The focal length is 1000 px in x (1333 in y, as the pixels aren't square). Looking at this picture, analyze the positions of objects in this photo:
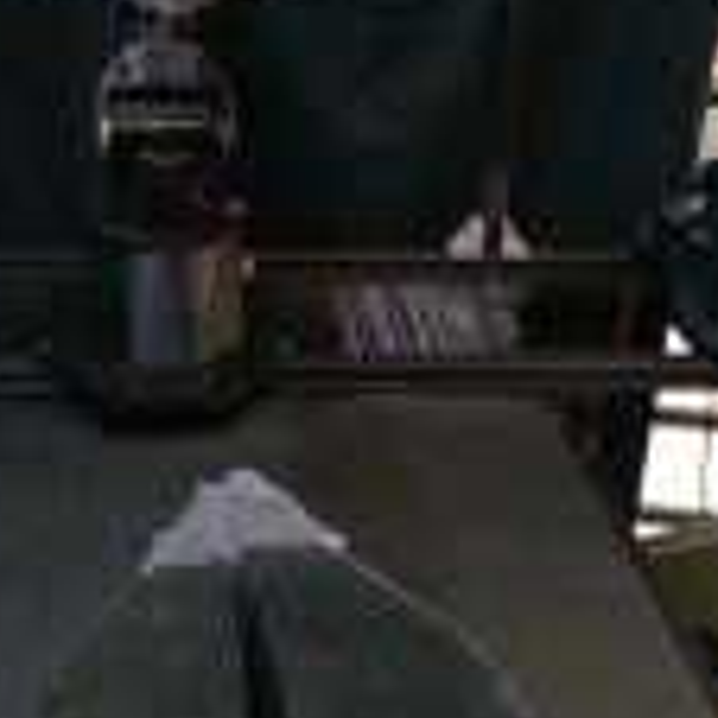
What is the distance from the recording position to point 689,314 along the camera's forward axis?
0.930m

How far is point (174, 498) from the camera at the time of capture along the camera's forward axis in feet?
2.269

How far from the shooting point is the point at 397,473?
2.443 feet

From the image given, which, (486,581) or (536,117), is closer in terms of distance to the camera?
(486,581)

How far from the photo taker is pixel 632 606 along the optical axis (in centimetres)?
67.0

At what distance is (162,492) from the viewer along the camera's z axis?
2.283ft

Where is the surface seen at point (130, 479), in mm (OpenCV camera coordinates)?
(-165, 65, 701)

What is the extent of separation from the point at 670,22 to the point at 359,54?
293mm

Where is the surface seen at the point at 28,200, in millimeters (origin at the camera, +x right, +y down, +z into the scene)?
(-318, -115, 926)

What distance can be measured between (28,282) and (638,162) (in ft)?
1.956

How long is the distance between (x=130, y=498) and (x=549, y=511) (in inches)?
11.73

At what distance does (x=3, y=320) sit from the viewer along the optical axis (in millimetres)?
844

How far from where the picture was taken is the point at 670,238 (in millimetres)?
992

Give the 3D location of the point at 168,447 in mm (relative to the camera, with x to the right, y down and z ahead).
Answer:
(-143, 50, 735)

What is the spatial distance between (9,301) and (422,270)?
1.281ft

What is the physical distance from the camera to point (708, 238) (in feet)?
3.144

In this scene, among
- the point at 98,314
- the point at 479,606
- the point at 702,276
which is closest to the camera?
the point at 479,606

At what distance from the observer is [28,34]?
87.9 centimetres

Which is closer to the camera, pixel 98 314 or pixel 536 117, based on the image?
pixel 98 314

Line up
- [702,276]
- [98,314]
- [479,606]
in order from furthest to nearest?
[702,276], [98,314], [479,606]

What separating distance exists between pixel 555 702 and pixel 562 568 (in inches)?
4.04

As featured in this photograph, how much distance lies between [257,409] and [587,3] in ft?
1.439

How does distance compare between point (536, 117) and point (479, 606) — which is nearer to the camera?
point (479, 606)
